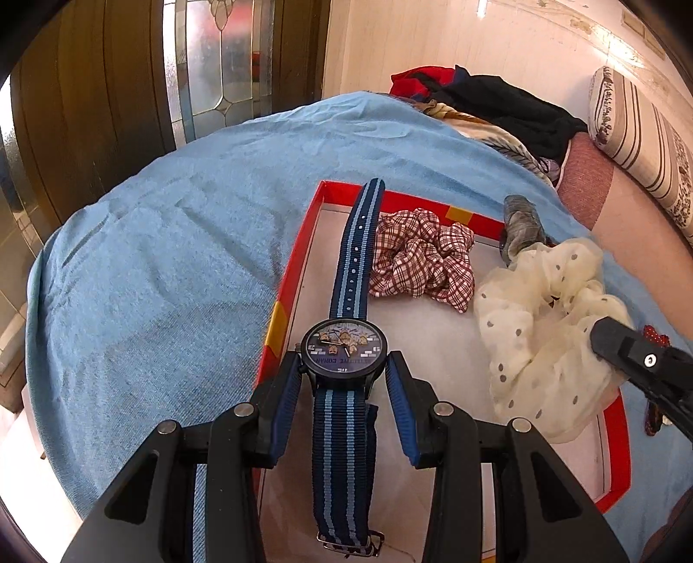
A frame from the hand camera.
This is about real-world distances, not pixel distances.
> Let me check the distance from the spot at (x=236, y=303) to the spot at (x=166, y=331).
The distance separating the spot at (x=236, y=303) and the spot at (x=166, y=331) is roughly 0.051m.
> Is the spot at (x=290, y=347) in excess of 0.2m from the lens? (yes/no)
No.
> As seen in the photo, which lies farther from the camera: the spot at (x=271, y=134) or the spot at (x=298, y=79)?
Looking at the spot at (x=271, y=134) and the spot at (x=298, y=79), the one further back is the spot at (x=298, y=79).
